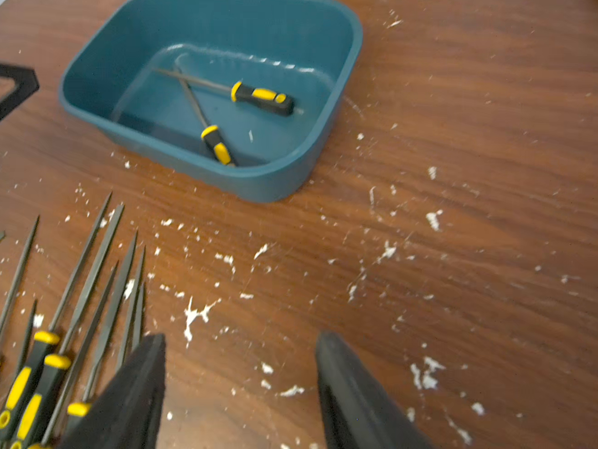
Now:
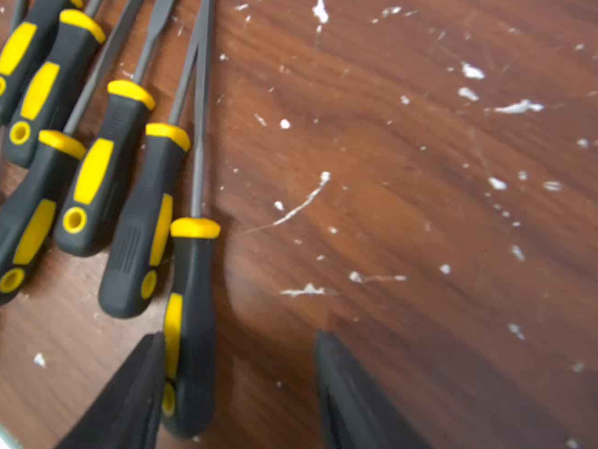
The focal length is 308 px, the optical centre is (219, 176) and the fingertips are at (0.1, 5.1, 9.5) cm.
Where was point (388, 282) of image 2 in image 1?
out of view
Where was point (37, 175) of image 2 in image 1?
out of view
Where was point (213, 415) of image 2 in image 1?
out of view
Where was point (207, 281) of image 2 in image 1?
out of view
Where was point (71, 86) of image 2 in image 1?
[48, 407]
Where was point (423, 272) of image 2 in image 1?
out of view
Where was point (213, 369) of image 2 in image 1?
out of view
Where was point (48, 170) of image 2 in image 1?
out of view
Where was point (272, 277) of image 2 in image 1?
out of view
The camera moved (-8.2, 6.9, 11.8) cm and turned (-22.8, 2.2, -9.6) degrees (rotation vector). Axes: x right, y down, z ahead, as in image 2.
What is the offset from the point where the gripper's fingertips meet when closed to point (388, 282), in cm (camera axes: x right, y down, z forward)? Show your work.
Match in image 1: out of view, so can't triangulate
Estimated depth ~ 10.3 cm
Right of the camera ~ 5.6 cm
Down from the camera ~ 3.3 cm
From the fingertips = (right, down, depth) - fingertips = (5.6, 3.3, 10.3) - (0.1, 5.1, 9.5) = (5.5, -1.8, 0.8) cm
Between the fingers? no
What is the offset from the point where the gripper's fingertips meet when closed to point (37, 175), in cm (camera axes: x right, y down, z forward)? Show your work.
Match in image 1: out of view, so can't triangulate
Estimated depth ~ 11.1 cm
Right of the camera = (x - centre x) * depth / focal length = (37 - 219) * 11.1 / 308 = -6.6 cm
Down from the camera = (y - centre y) * depth / focal length = (175 - 176) * 11.1 / 308 = 0.0 cm
From the fingertips = (right, down, depth) - fingertips = (-6.6, 0.0, 11.1) - (0.1, 5.1, 9.5) = (-6.7, -5.1, 1.6) cm
Between the fingers? no
